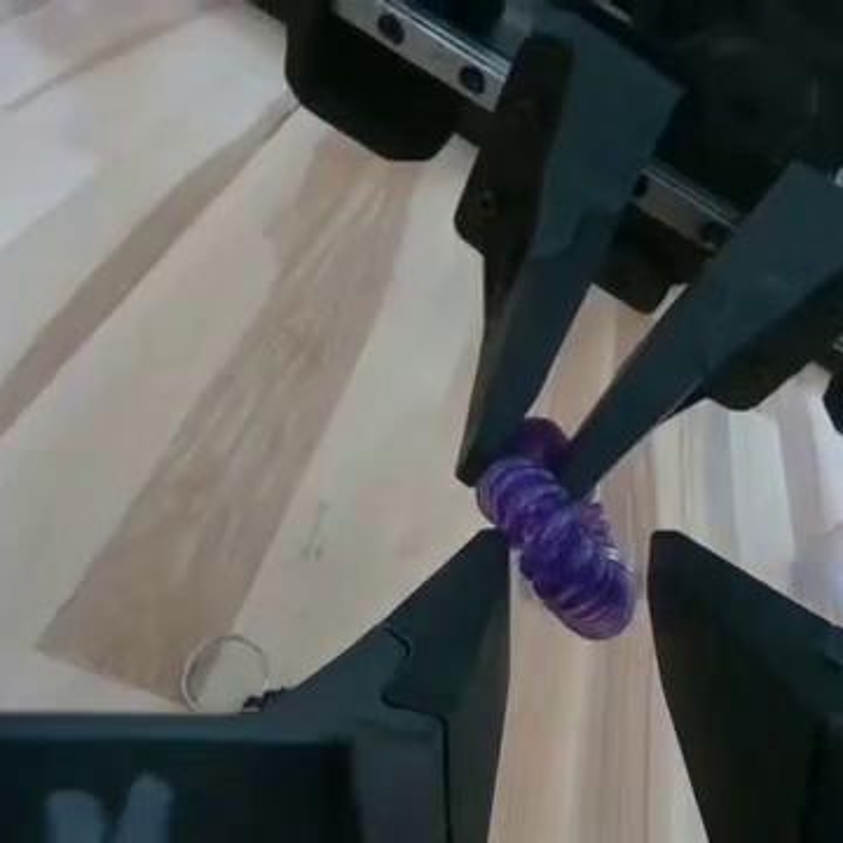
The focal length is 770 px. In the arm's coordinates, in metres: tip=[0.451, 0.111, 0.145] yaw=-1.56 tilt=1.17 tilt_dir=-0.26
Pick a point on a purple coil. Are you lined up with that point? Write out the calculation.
Purple coil: pixel (581, 577)
Going straight down, the gripper lands at: (581, 556)
Error right in the picture ≈ -0.004 m
Error up in the picture ≈ -0.008 m
Picture right, in the arm's axes = (cos(yaw), sin(yaw)) = (cos(-1.56), sin(-1.56)) = (0.011, -1.000)
Picture up, in the arm's axes = (-sin(yaw), cos(yaw)) = (1.000, 0.011)
Move = error right × picture right + error up × picture up = -0.004 × (0.011, -1.000) + (-0.008) × (1.000, 0.011) = (-0.008, 0.004) m
Goal = tip + move = (0.451, 0.111) + (-0.008, 0.004) = (0.443, 0.115) m
Length of the move = √((-0.008)² + 0.004²) = 0.009 m
Lined up (within 0.02 m)? 0.009 < 0.02, so yes
